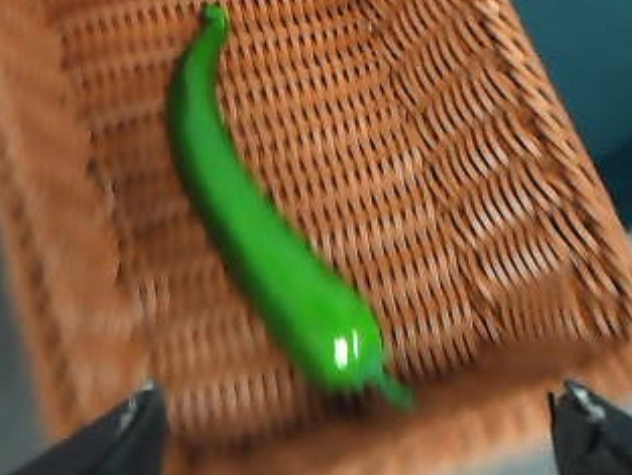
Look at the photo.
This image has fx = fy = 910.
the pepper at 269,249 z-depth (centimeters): 31.0
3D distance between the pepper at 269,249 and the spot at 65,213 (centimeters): 6.7
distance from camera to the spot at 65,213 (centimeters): 30.0
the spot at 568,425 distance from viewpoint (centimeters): 12.4
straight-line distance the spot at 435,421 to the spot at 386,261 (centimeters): 8.1
